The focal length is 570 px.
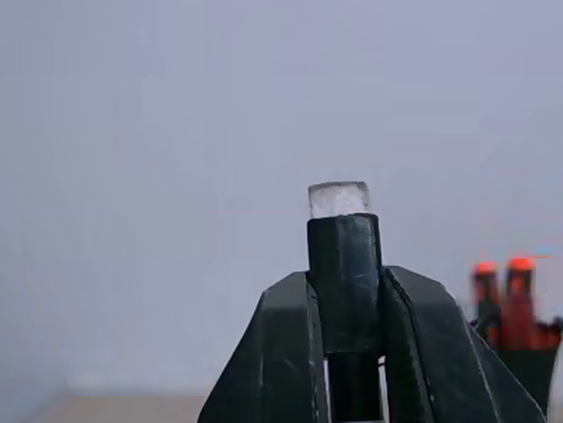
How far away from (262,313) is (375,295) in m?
0.022

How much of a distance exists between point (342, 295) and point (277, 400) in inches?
1.27

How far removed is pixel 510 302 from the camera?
476 millimetres

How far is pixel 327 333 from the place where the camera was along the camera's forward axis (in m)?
0.094

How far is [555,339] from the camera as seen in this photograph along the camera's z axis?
47.7cm

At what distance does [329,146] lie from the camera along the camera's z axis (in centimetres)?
58.7

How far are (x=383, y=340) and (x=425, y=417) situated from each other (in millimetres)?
31

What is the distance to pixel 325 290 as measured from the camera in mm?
95

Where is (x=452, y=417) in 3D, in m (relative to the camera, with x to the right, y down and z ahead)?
(0.019, 0.023, 0.061)

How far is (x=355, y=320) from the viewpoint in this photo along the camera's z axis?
0.307 feet

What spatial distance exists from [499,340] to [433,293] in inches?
17.39

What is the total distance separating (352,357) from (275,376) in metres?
0.028

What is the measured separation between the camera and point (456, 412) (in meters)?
0.062

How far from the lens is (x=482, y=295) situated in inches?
20.46

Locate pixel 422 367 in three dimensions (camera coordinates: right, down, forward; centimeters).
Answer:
(1.7, 1.9, 6.8)

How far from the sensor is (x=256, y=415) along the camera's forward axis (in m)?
0.064

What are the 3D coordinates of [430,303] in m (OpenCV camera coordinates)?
(0.022, 0.013, 0.081)
